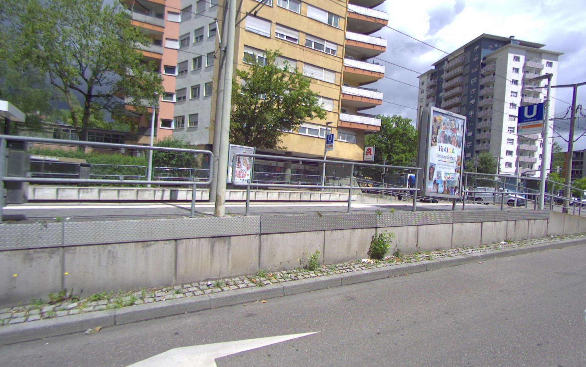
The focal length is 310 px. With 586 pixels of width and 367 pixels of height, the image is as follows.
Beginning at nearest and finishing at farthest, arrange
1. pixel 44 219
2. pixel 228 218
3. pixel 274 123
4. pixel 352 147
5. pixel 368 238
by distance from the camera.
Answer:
pixel 44 219 < pixel 228 218 < pixel 368 238 < pixel 274 123 < pixel 352 147

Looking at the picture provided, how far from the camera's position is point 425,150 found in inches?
265

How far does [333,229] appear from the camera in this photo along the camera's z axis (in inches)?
213

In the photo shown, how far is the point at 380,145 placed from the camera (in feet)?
132

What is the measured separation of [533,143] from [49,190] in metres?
95.4

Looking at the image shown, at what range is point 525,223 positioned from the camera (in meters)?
8.97

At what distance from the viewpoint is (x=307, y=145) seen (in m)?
31.3

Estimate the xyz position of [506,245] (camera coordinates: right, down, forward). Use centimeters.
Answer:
(518, 144, 753)

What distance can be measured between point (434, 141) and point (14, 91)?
1535 inches

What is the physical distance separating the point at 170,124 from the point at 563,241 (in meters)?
33.4

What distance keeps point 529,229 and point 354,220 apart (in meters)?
6.91

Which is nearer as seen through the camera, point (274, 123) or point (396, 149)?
point (274, 123)

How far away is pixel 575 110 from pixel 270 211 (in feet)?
94.9

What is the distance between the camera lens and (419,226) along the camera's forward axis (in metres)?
6.60

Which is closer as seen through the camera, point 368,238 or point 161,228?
point 161,228

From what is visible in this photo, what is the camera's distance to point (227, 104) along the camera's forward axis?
14.9 ft

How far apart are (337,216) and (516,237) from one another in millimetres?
6302

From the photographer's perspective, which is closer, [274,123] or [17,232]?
[17,232]

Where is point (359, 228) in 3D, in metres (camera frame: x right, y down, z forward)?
(1.21, 0.79, 5.73)

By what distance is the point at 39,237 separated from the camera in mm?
3369

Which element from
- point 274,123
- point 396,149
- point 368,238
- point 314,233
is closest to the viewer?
point 314,233

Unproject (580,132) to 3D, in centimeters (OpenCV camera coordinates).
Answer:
(2153, -365, 2329)

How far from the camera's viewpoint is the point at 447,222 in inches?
279
